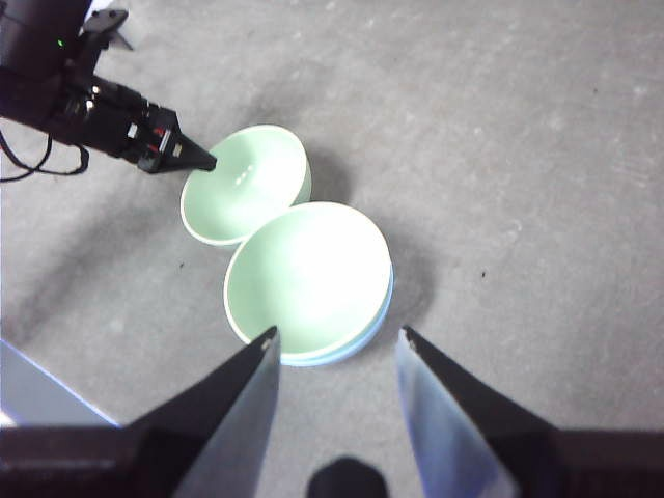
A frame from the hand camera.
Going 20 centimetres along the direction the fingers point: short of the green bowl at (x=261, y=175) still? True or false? True
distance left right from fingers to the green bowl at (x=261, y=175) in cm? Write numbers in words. Left by eight centimetres
